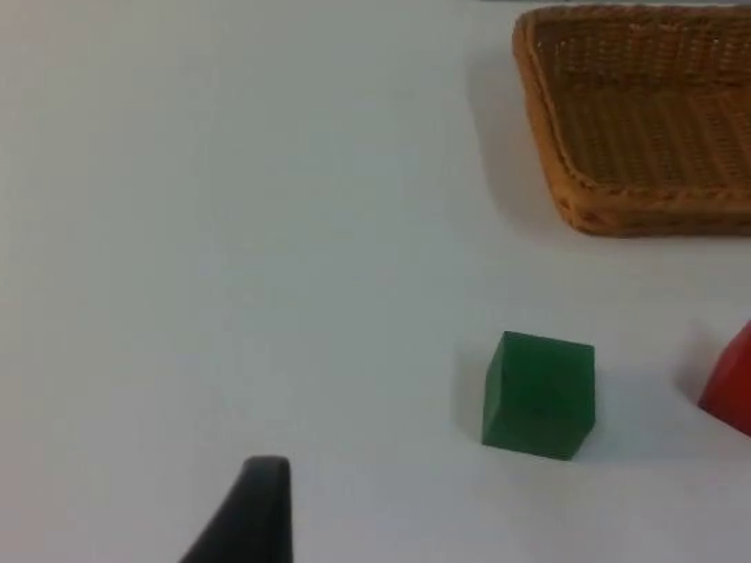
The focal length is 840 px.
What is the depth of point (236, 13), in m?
0.706
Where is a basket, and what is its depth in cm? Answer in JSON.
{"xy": [586, 196], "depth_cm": 51.5}
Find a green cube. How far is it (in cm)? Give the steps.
Pixel: (539, 393)
Opposite edges: (531, 453), (551, 338)
Apparent span = sqrt((551 - 531)^2 + (453 - 338)^2) = 117 px
True span ≈ 6.5 cm
Depth = focal length * true span / apparent span = 840 * 6.5 / 117 = 46.7 cm
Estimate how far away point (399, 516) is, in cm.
45.2
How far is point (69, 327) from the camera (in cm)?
51.2
